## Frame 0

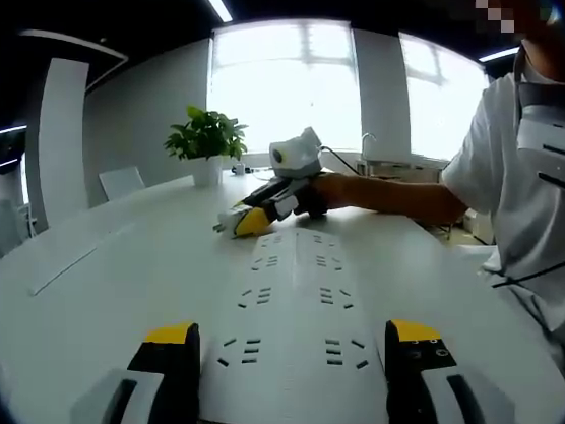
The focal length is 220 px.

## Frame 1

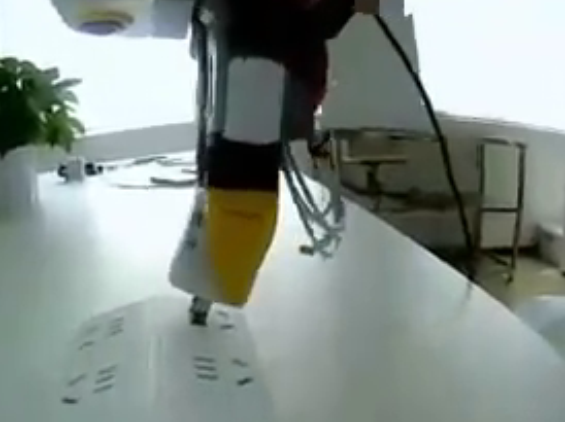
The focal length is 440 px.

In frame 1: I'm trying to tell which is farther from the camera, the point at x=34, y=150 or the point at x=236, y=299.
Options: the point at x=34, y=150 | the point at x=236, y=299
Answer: the point at x=34, y=150
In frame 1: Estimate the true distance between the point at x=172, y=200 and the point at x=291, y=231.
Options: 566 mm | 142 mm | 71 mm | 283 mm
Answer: 283 mm
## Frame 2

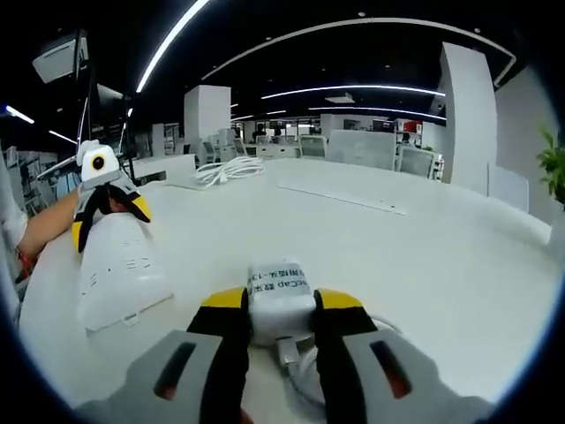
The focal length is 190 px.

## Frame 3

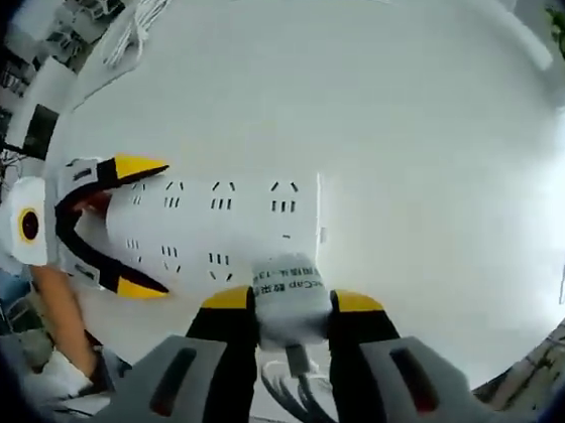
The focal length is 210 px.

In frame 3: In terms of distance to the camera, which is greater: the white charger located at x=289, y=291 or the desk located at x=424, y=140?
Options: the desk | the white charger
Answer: the desk
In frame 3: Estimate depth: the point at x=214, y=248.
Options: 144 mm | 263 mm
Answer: 144 mm
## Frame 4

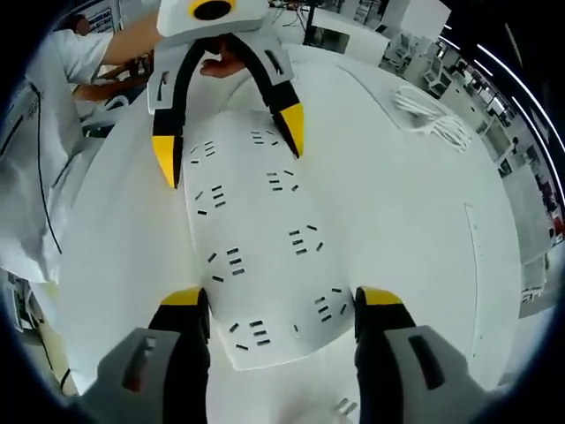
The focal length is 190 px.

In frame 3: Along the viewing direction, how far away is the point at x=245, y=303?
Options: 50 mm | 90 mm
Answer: 90 mm
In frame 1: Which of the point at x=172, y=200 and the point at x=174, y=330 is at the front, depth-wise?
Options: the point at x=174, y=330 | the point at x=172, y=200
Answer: the point at x=174, y=330
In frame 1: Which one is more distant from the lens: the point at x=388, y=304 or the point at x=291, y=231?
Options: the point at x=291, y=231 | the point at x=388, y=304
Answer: the point at x=291, y=231
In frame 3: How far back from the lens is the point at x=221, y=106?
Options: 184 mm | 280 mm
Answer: 184 mm
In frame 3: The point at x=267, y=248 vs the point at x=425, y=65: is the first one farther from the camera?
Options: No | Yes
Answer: No
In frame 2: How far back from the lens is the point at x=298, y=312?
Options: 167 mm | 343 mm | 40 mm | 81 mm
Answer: 81 mm
